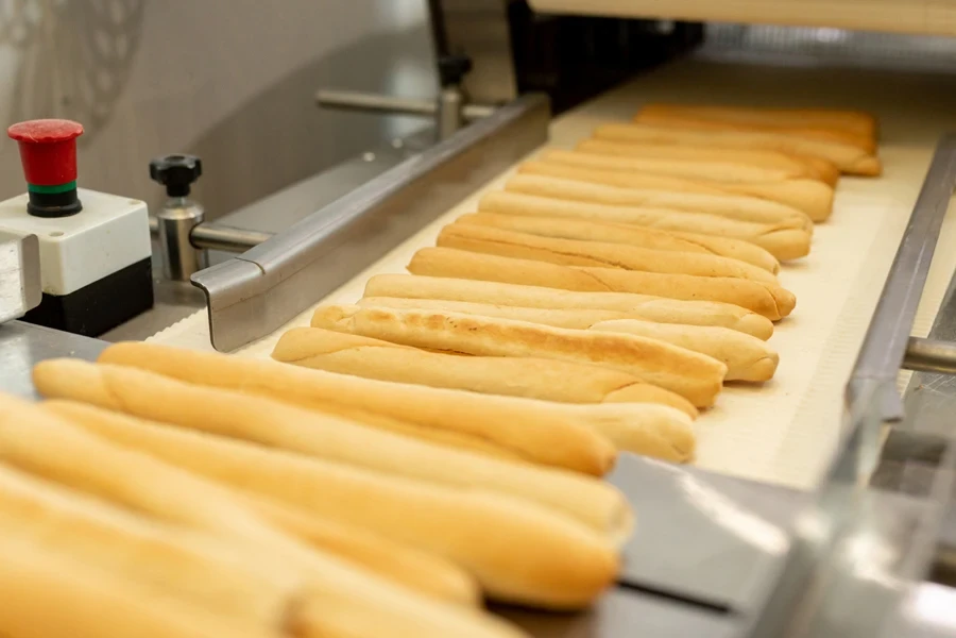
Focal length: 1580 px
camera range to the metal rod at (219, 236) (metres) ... 1.271
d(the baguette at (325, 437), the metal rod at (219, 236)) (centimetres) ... 43.6
